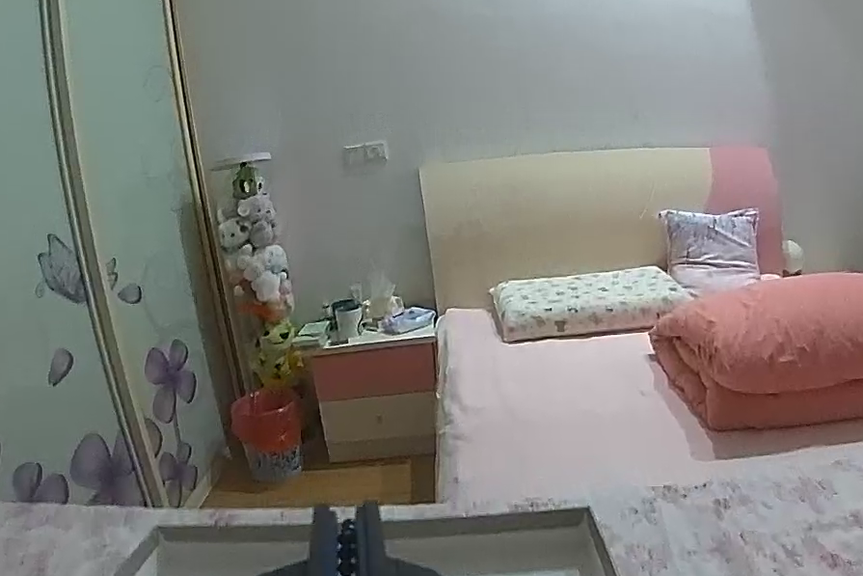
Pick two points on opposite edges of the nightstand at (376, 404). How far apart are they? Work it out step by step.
Real span ≈ 47.3 cm
Edge pixels: (368, 331), (383, 457)
Span in the image = √((383 - 368)² + (457 - 331)²) = 127 px
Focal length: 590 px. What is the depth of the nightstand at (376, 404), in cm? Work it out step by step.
Depth = focal length · real span / span in the image = 590 · 47.3 / 127 = 219.7 cm
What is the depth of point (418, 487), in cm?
196.5
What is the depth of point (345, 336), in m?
2.151
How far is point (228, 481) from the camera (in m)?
2.232
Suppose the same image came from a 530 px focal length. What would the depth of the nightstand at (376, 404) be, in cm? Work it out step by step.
Depth = focal length · real span / span in the image = 530 · 47.3 / 127 = 197.4 cm
